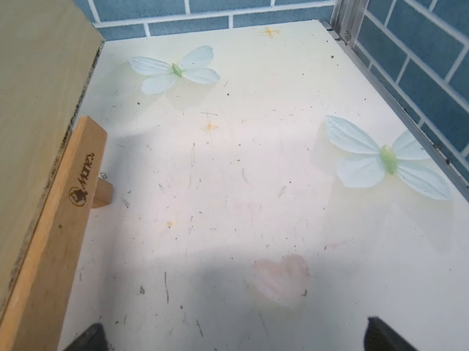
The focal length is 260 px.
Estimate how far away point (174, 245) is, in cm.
18.4
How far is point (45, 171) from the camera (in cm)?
15.1
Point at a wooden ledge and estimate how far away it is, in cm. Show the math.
Location: (45, 254)
Edge pixels: (24, 259), (73, 277)
Apparent size = sqrt((73 - 24)^2 + (277 - 259)^2) = 52 px
True size: about 2.3 cm
Distance = focal length * true size / apparent size = 260 * 2.3 / 52 = 11.5 cm
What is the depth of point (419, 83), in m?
0.317
